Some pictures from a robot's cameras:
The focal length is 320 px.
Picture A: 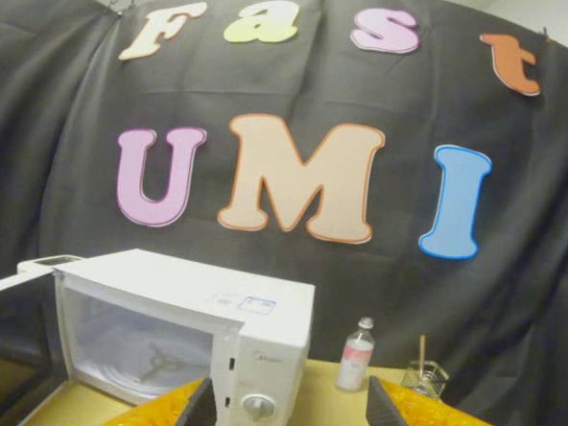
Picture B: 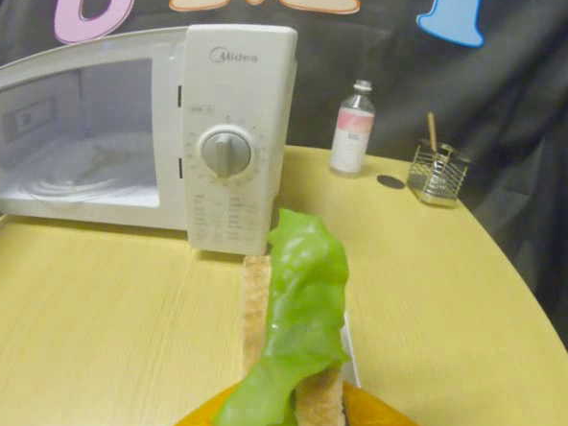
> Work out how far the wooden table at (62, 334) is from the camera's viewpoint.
around 8.1 inches
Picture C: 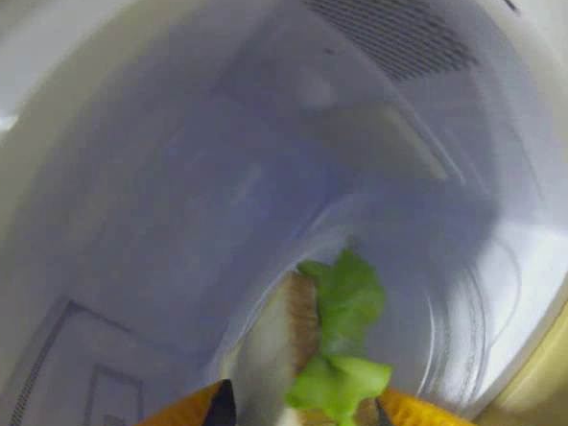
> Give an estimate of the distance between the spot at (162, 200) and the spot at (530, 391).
around 13.0 inches
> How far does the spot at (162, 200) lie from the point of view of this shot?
around 10.7 inches
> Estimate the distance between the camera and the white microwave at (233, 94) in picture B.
around 9.0 inches
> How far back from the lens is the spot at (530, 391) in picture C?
around 4.0 inches
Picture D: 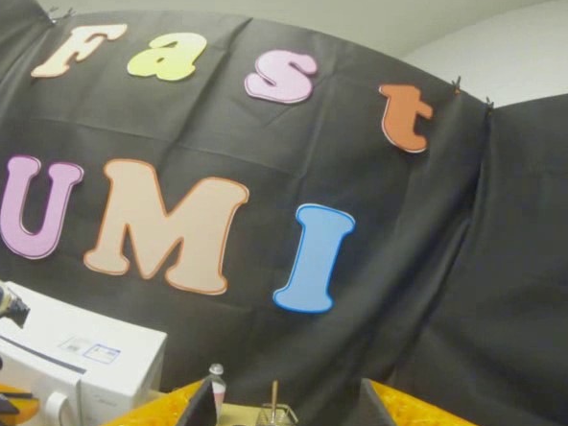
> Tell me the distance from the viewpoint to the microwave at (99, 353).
around 15.0 inches
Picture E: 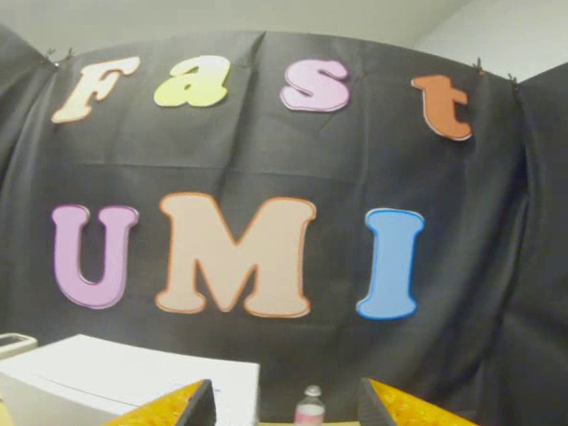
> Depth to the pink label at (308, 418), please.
around 20.6 inches
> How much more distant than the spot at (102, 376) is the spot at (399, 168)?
around 16.0 inches
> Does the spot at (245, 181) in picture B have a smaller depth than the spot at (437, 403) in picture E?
yes
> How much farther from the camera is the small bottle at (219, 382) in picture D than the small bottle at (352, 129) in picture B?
3.5 inches
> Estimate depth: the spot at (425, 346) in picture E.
around 27.3 inches
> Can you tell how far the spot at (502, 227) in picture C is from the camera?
around 5.7 inches
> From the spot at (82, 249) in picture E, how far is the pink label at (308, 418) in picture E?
around 28.2 inches
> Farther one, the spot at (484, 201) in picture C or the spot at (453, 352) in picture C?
the spot at (484, 201) in picture C
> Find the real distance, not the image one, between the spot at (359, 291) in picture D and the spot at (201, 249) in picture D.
around 17.4 inches
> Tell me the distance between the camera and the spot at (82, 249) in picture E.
around 26.1 inches
